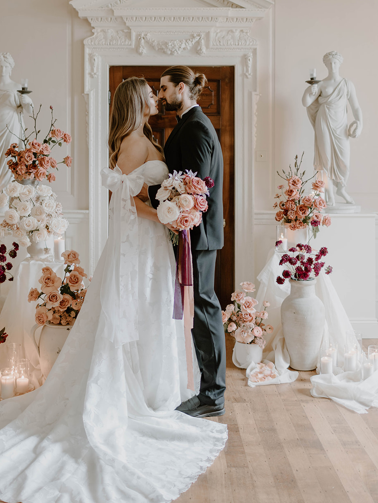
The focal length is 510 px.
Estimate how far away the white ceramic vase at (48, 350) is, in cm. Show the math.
Edges: (68, 325), (40, 385)
Actual size ≈ 39.2 cm
Apparent size = √((68 - 40)² + (385 - 325)²) = 66 px
Distance from the camera = focal length × actual size / apparent size = 510 × 39.2 / 66 = 302.9 cm
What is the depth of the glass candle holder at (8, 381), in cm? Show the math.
Edges: (7, 367), (7, 398)
Actual size ≈ 18.2 cm
Apparent size = 398 - 367 = 31 px
Distance from the camera = focal length × actual size / apparent size = 510 × 18.2 / 31 = 299.4 cm
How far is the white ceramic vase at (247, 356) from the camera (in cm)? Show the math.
Edges: (232, 354), (262, 354)
Actual size ≈ 21.7 cm
Apparent size = 262 - 232 = 30 px
Distance from the camera = focal length × actual size / apparent size = 510 × 21.7 / 30 = 368.9 cm
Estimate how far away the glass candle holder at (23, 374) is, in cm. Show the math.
Edges: (22, 358), (22, 394)
Actual size ≈ 21.4 cm
Apparent size = 394 - 358 = 36 px
Distance from the camera = focal length × actual size / apparent size = 510 × 21.4 / 36 = 303.2 cm
